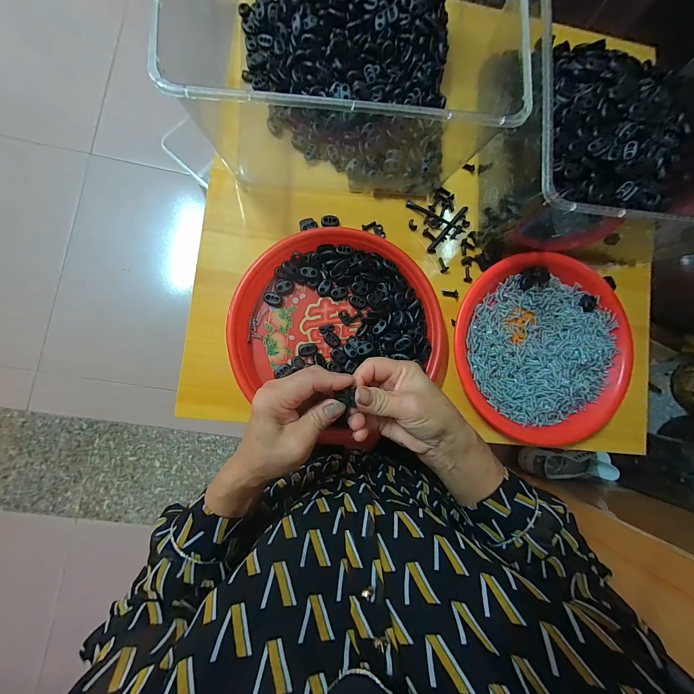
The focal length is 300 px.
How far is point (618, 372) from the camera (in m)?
0.359
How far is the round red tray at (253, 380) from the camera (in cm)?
34.8
